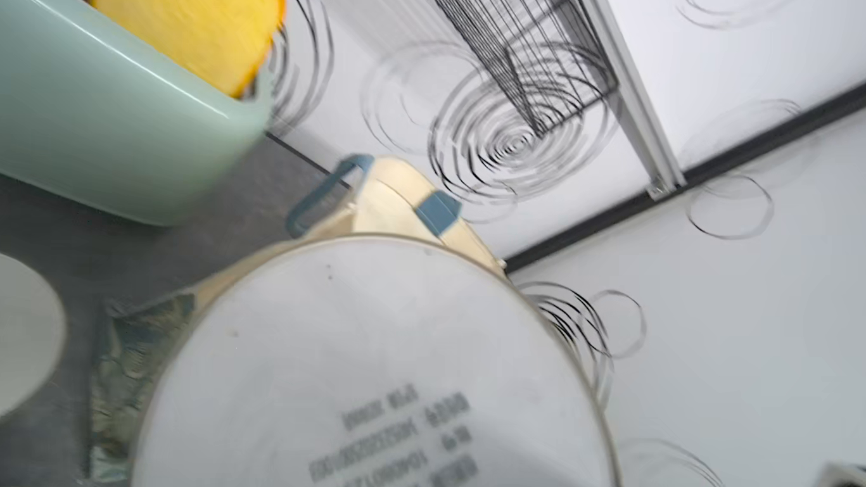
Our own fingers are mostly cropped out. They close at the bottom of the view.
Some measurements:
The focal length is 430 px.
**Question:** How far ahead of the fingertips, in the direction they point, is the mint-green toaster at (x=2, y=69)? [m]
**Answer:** ~0.21 m.

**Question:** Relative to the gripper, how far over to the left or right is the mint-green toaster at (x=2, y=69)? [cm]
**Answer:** 22 cm to the left.

